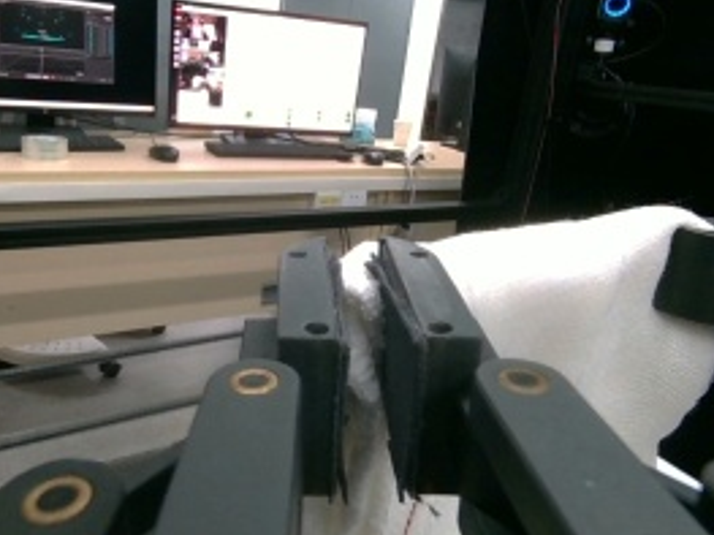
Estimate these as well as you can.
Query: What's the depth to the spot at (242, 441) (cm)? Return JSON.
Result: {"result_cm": 6.1}
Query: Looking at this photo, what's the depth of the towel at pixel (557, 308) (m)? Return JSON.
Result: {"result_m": 0.143}
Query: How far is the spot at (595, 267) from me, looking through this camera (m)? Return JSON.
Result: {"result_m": 0.148}
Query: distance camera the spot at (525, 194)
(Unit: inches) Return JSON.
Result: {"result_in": 61.3}
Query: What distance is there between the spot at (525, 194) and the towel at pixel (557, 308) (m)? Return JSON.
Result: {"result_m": 1.477}
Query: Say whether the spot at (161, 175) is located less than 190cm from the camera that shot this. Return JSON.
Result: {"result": true}
